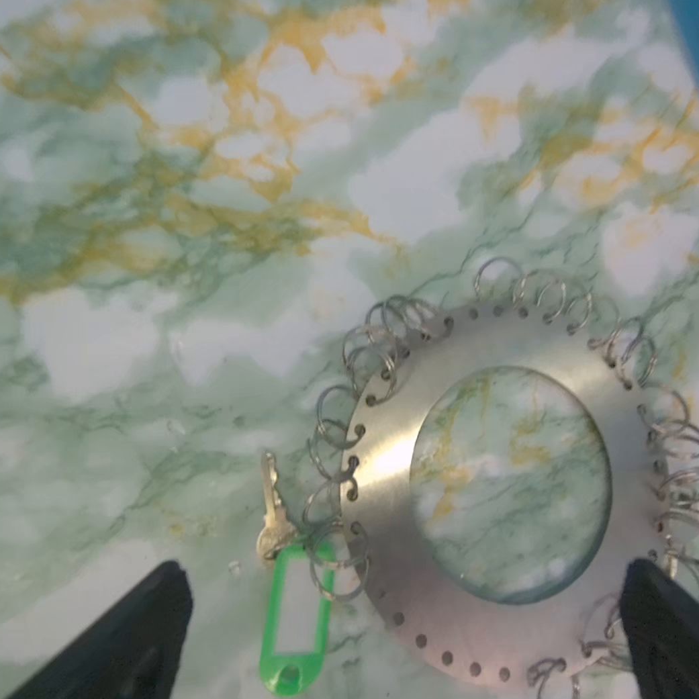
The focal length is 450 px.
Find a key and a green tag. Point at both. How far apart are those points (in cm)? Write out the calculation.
Key: at (281, 532), depth ≈ 16.9 cm
Green tag: at (294, 642), depth ≈ 16.3 cm
Gap in the image plane ≈ 3.5 cm
Depth gap = 16.9 − 16.3 = 0.6 cm
Straight-line distance = √(gap in the image plane² + depth gap²) = √(3.5² + 0.6²) = 3.6 cm
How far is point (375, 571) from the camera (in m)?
0.171
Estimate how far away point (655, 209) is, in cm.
22.6
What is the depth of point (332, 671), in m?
0.163
